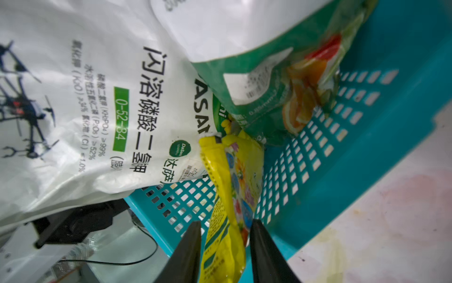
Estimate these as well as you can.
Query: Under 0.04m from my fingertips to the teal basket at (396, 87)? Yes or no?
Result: no
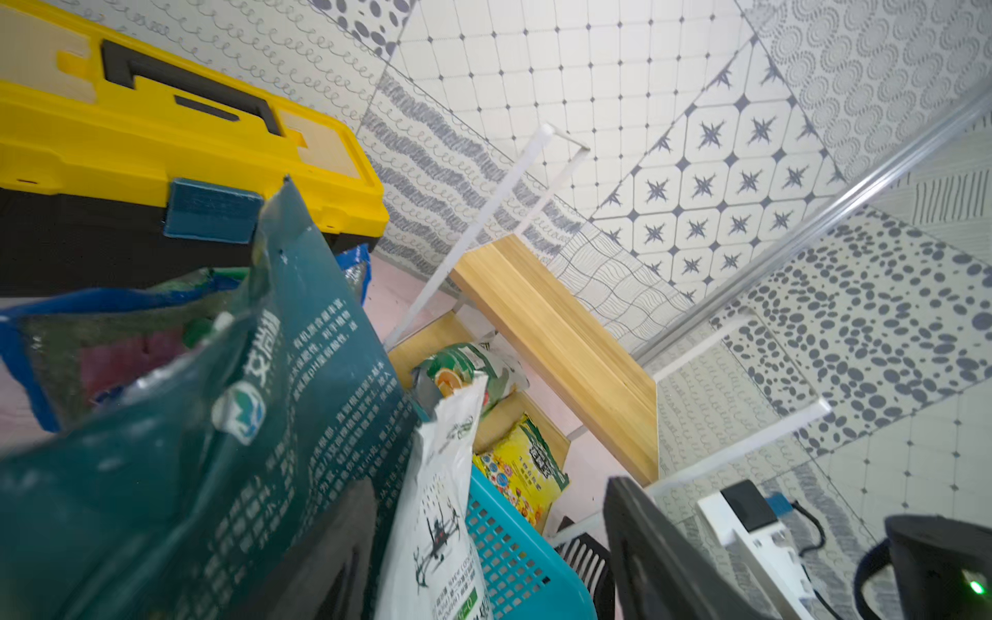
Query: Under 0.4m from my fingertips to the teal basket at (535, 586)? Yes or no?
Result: yes
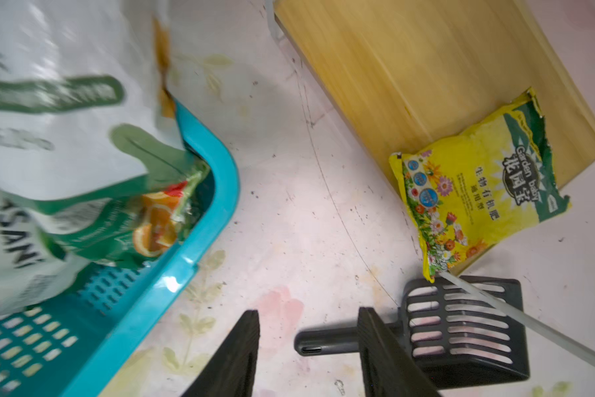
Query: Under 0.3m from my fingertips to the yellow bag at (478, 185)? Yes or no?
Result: yes
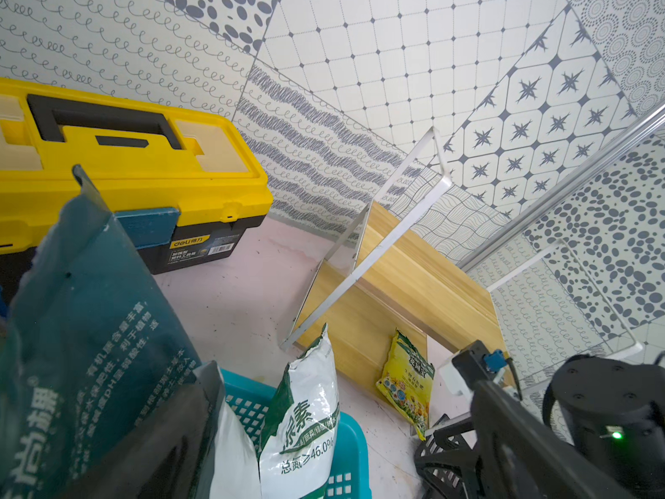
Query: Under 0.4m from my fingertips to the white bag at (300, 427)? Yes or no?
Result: yes
